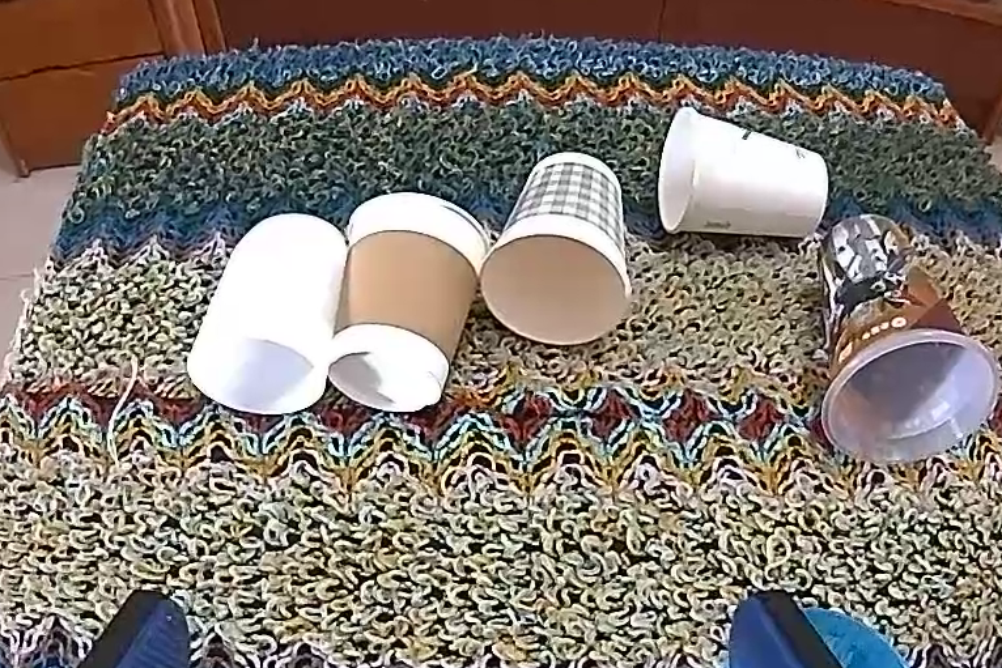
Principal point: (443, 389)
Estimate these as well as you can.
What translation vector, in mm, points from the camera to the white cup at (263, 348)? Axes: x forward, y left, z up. [360, 86, 18]
